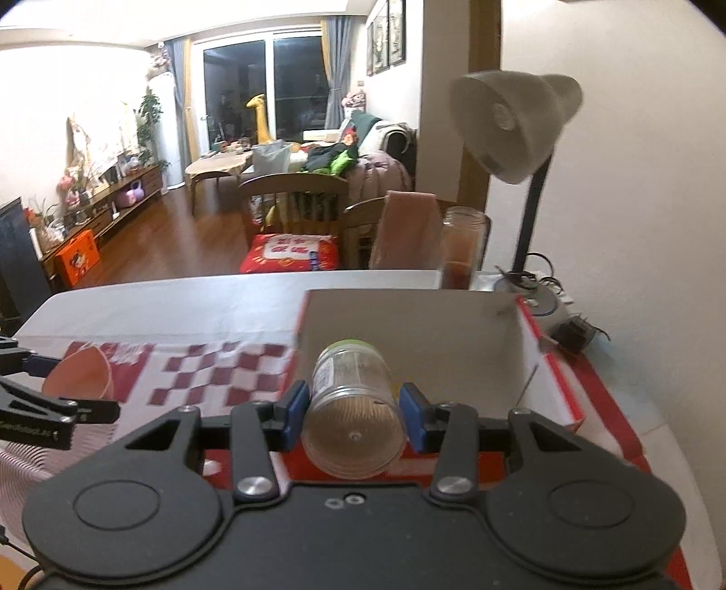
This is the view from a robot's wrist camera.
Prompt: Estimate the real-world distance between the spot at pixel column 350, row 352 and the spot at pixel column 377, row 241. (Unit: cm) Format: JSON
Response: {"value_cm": 87.7}

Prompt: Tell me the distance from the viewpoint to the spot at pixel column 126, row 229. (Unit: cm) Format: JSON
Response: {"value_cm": 289.4}

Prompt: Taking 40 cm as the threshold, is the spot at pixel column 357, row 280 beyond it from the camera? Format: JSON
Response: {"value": true}

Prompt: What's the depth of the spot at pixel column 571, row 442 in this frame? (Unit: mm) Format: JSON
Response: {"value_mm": 69}

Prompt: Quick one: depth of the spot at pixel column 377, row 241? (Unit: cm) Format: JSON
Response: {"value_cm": 99.5}

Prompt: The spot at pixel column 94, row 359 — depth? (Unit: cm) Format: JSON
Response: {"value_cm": 21.0}

